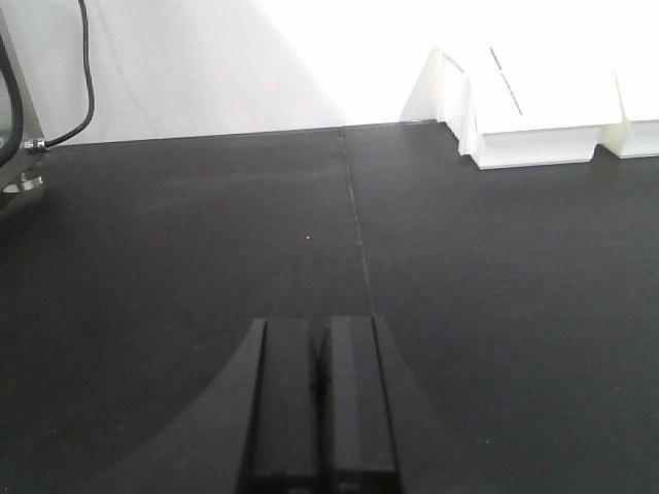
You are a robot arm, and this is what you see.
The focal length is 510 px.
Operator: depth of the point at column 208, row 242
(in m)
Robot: About 0.498 m from the camera.
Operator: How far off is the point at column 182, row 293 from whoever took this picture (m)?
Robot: It's roughly 0.425 m from the lens.
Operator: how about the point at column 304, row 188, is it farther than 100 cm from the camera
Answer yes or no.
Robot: No.
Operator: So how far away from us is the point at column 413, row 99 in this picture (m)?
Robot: Around 0.771 m.
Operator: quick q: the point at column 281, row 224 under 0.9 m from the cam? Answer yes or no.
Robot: Yes.
